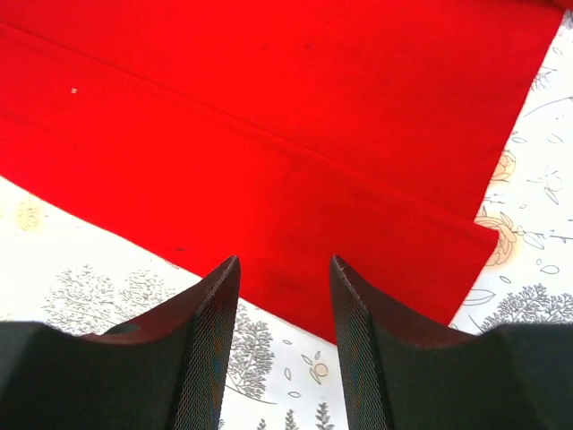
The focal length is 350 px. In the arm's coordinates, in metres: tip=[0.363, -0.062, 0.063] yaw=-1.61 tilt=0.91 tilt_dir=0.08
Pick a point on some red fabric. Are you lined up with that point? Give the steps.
Red fabric: at (285, 134)
Where the gripper would land, going straight down: (297, 255)
Gap right in the picture ≈ -0.008 m
Gap up in the picture ≈ 0.069 m
Picture right, in the arm's axes = (cos(yaw), sin(yaw)) = (cos(-1.61), sin(-1.61)) = (-0.039, -0.999)
Picture up, in the arm's axes = (-sin(yaw), cos(yaw)) = (0.999, -0.039)
Move = gap right · picture right + gap up · picture up = -0.008 · (-0.039, -0.999) + 0.069 · (0.999, -0.039) = (0.069, 0.005) m
New position = tip + move = (0.363, -0.062) + (0.069, 0.005) = (0.432, -0.057) m
Length of the move = √(0.069² + 0.005²) = 0.069 m
Lined up (within 0.02 m)? 0.069 ≥ 0.02, so no
